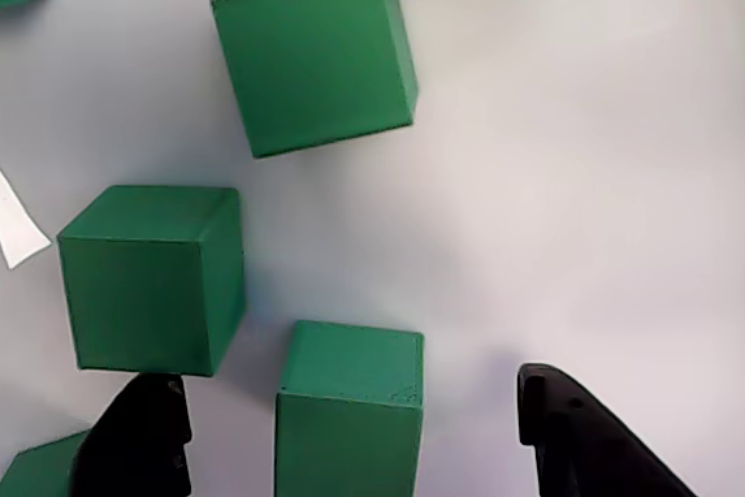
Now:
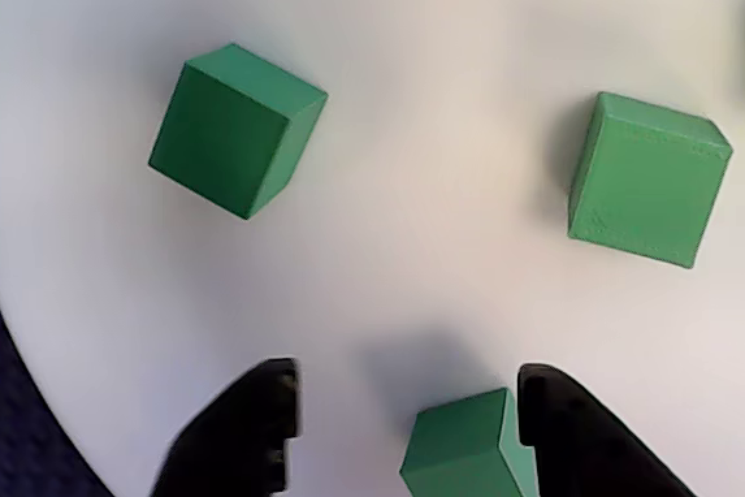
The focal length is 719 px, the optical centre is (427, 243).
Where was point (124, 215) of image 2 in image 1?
out of view
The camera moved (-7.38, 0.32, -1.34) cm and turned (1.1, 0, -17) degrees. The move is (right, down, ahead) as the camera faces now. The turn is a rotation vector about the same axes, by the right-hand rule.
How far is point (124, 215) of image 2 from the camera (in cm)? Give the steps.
In image 1: out of view, so can't triangulate
Estimated depth ≈ 15.7 cm
